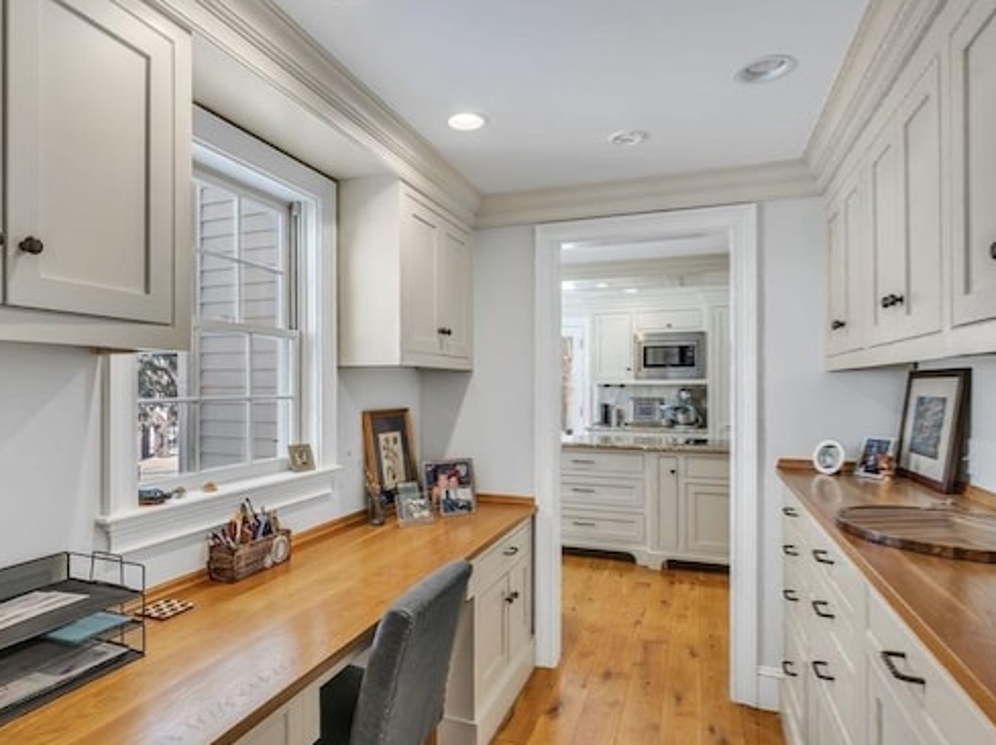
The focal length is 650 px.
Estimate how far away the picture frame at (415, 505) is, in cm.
272.5
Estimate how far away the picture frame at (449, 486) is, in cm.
301.9
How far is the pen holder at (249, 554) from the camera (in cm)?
185.6
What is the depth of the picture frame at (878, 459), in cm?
252.9
